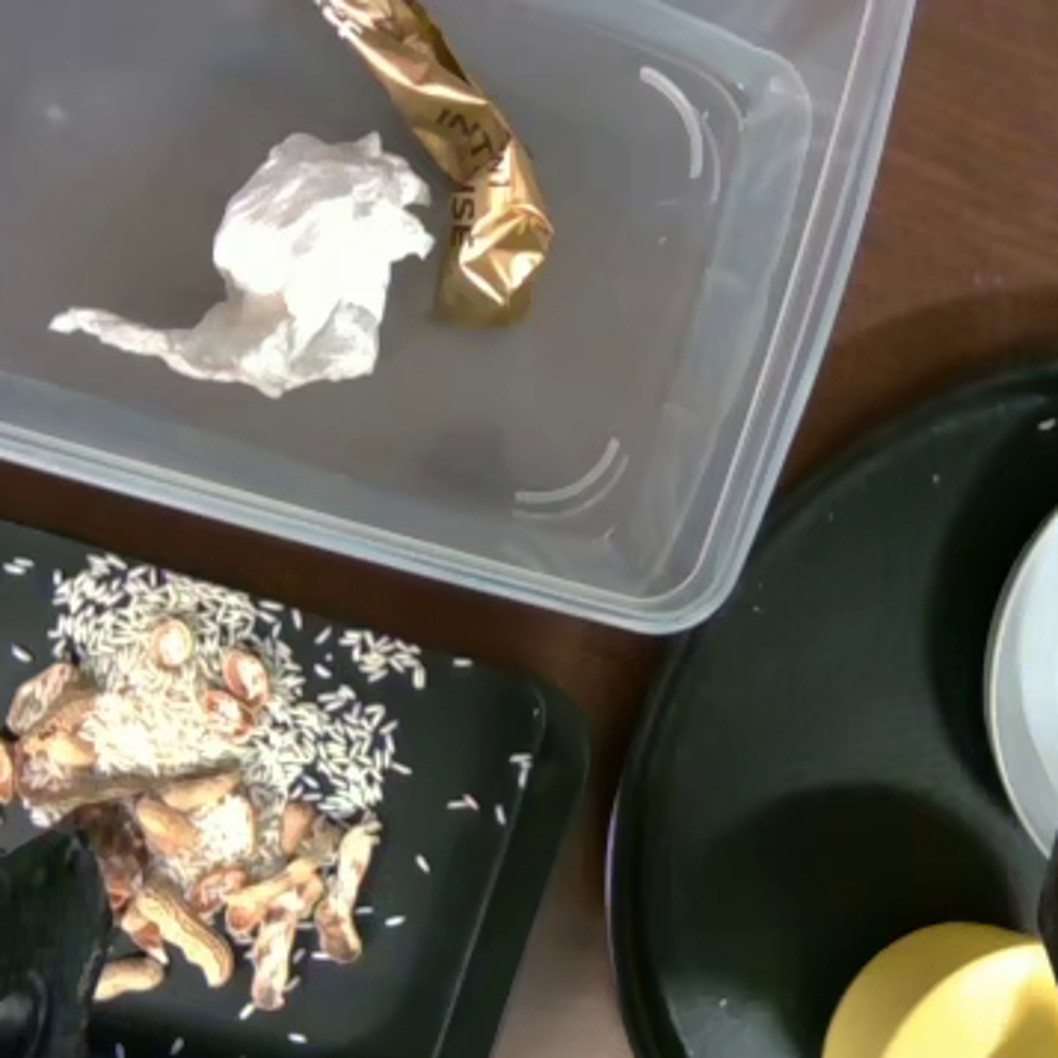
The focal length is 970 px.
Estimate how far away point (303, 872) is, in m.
0.324
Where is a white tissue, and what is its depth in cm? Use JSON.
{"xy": [321, 226], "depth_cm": 26.1}
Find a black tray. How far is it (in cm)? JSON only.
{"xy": [822, 834], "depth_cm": 35.0}
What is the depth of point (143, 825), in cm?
31.2
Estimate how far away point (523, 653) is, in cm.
33.3
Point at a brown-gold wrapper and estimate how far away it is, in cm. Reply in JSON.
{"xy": [499, 211], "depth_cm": 28.5}
